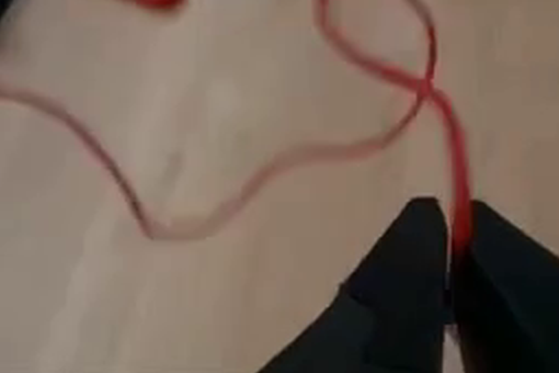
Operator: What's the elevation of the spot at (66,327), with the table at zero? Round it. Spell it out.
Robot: Zero centimetres
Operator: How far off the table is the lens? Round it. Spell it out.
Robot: Twenty-eight centimetres
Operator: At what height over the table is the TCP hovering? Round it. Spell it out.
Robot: Eighteen centimetres
